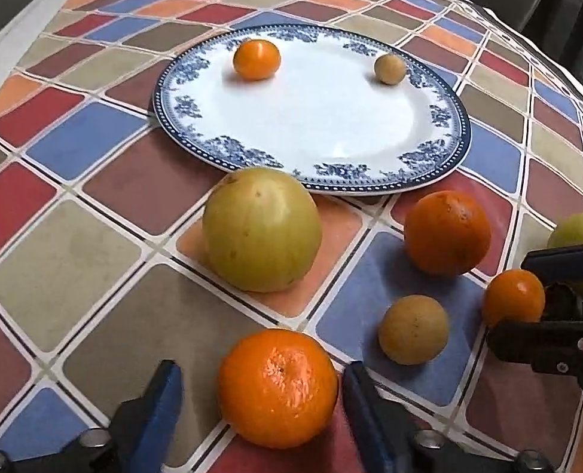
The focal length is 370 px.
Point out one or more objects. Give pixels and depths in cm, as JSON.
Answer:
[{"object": "checkered tabletop", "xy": [39, 252], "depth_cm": 15.5}, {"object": "small brown fruit", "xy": [414, 330], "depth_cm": 12.8}, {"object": "mandarin", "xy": [278, 388], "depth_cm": 10.0}, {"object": "large yellow-green fruit", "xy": [261, 230], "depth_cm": 12.5}]

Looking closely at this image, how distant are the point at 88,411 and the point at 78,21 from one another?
470mm

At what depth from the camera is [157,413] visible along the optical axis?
8.4cm

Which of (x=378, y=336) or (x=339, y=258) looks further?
(x=339, y=258)

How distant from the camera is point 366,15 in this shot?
38.4cm

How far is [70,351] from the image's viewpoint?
0.129m

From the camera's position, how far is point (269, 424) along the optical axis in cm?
9.8

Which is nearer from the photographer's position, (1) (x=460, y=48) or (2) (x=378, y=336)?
(2) (x=378, y=336)

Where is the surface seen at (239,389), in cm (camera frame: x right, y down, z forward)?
(-1.5, 4.5, 10.0)

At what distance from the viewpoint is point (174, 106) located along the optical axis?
8.36 inches

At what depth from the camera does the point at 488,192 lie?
210 millimetres

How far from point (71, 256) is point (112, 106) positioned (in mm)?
132

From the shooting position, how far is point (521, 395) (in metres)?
0.134

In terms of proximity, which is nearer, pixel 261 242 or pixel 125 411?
pixel 125 411

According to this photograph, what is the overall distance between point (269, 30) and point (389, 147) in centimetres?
17.1

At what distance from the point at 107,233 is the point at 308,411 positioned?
0.422ft

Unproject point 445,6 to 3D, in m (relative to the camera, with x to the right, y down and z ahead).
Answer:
(0.265, -0.393, 0.495)

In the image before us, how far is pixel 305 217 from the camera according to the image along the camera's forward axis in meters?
0.136
